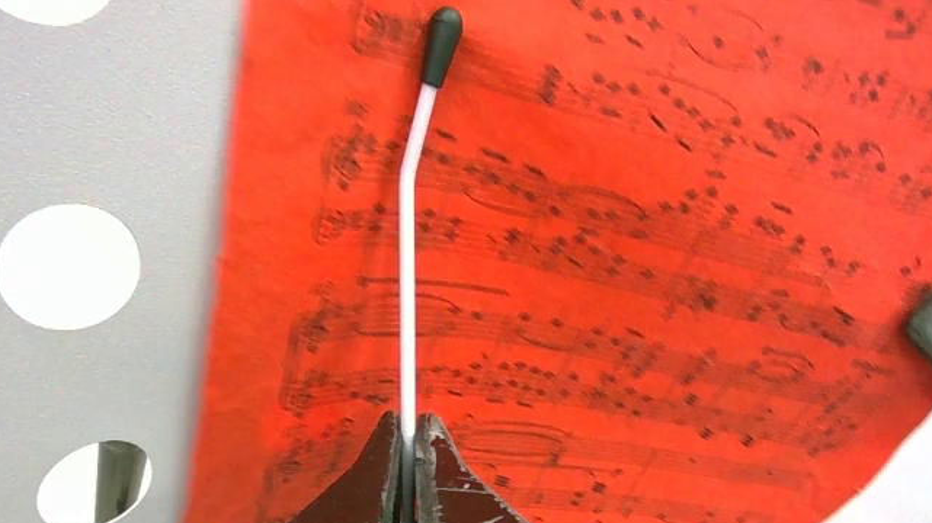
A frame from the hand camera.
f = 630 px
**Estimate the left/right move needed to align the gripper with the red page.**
right by 7.1 centimeters

